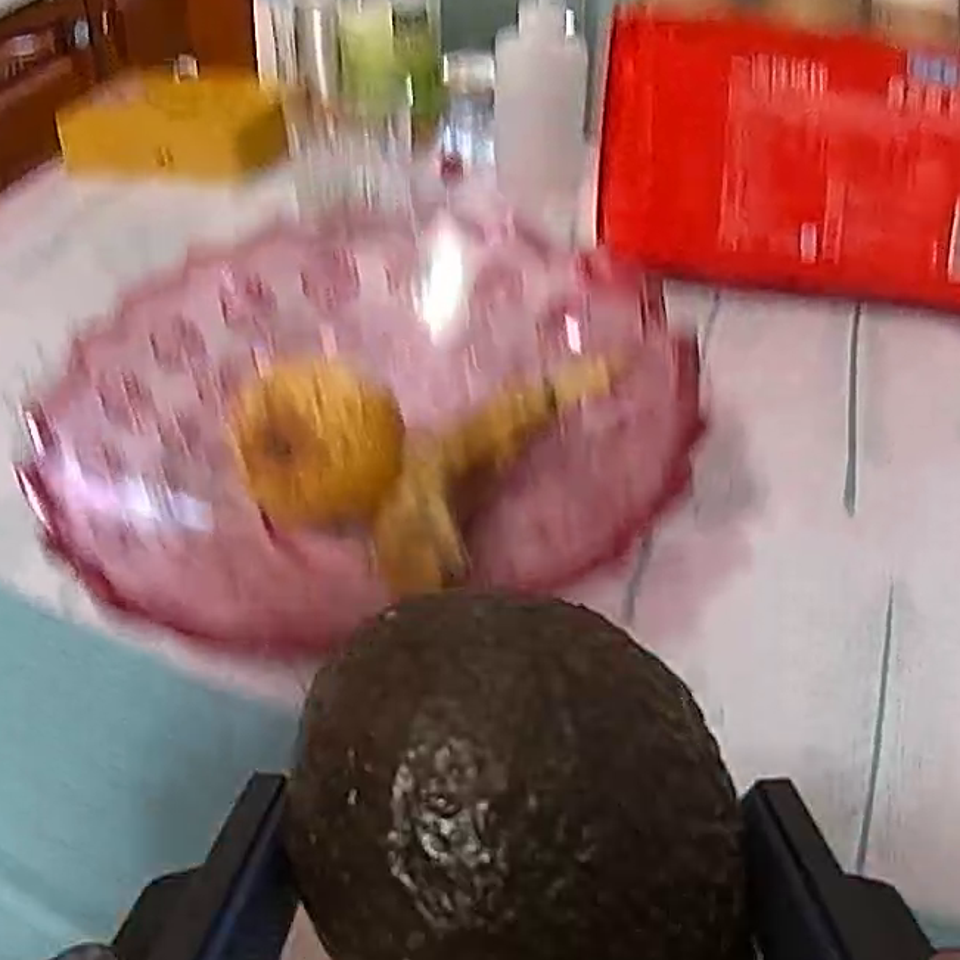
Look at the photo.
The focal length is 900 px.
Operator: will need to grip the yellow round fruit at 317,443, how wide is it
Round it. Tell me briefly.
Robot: Around 7 centimetres across.
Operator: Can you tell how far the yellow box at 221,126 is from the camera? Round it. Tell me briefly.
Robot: I'd estimate 56 centimetres.
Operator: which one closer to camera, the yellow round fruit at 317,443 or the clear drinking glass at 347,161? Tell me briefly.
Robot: The yellow round fruit is closest.
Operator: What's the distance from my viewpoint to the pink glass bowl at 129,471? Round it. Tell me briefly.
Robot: I'd say 35 centimetres.
